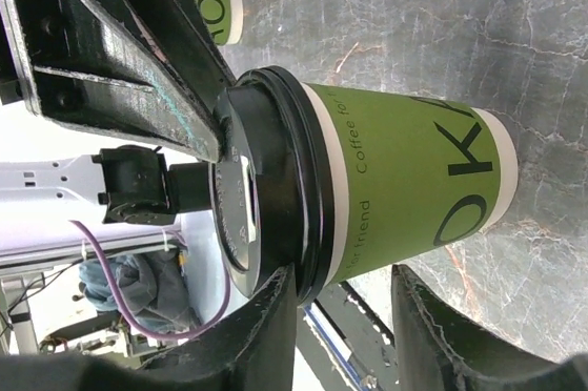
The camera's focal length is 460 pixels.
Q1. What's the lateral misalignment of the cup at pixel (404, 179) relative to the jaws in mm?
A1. Right by 20mm

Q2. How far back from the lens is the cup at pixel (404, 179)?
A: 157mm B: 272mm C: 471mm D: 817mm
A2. A: 157mm

